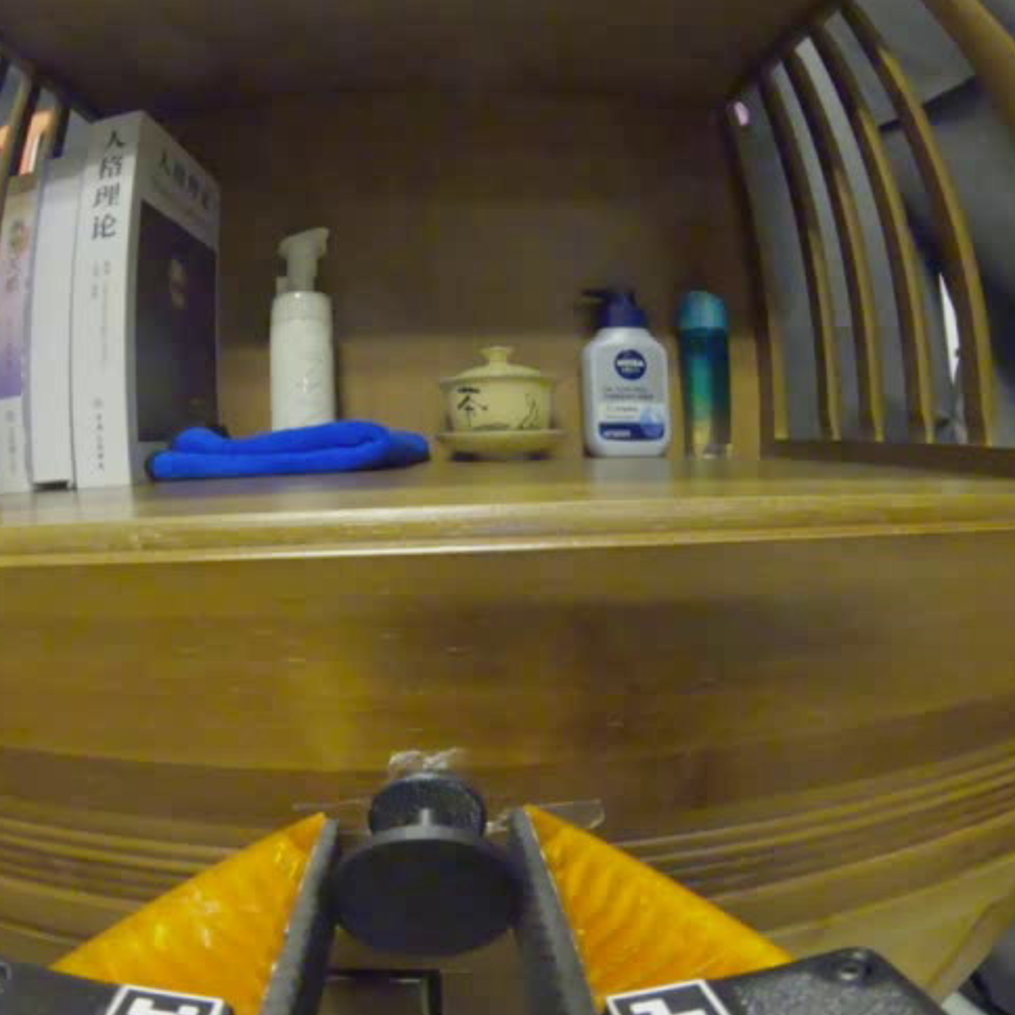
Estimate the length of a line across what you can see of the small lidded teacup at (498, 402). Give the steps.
Real span ≈ 6.9 cm
Opposite edges: (444, 402), (553, 402)
Span in the image = 553 - 444 = 109 px
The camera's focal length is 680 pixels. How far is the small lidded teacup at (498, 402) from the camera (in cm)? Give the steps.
Distance = focal length × real span / span in the image = 680 × 6.9 / 109 = 43.0 cm
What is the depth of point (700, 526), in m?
0.138
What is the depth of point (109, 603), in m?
0.140
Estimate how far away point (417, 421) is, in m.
0.487
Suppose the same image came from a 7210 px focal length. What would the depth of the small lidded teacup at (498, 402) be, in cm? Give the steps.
Distance = focal length × real span / span in the image = 7210 × 6.9 / 109 = 456.4 cm
